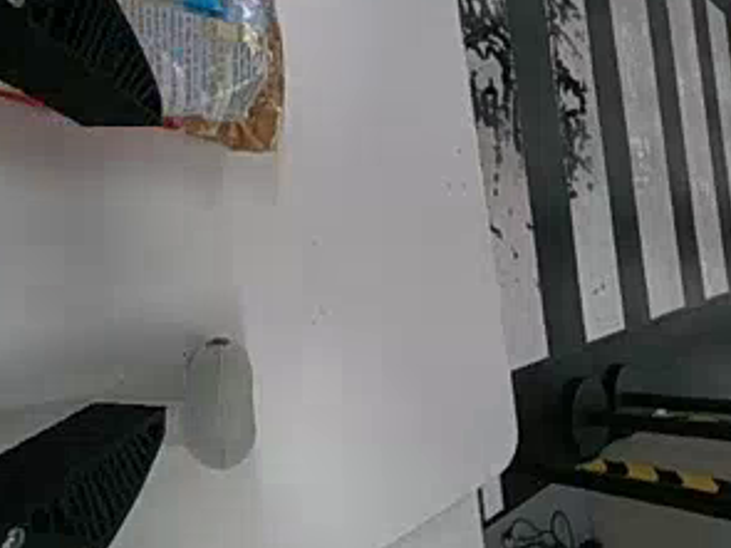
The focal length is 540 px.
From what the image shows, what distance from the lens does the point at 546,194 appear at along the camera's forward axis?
85.41 inches

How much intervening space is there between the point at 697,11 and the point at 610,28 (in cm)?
173.6

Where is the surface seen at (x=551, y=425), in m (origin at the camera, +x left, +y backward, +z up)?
(-0.702, -2.052, -0.573)

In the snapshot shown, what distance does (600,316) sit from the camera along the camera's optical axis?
2.413 meters

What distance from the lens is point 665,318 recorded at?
9.636 feet

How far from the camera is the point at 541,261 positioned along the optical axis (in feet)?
6.876

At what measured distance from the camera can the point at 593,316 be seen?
2.363 m

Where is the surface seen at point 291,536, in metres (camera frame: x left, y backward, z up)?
(0.051, -0.370, -0.180)

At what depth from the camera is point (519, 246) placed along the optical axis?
6.532 feet

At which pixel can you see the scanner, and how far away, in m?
[219, 405], 0.278 m

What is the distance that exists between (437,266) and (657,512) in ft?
6.535

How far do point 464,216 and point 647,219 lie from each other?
276.4cm

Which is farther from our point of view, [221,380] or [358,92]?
[358,92]

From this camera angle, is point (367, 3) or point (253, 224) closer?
point (253, 224)

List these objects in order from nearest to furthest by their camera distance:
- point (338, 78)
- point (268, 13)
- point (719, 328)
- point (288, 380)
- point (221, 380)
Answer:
point (221, 380)
point (268, 13)
point (288, 380)
point (338, 78)
point (719, 328)

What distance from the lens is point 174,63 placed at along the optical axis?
0.943 feet

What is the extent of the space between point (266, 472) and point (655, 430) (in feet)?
6.619

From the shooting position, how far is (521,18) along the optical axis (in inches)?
84.84
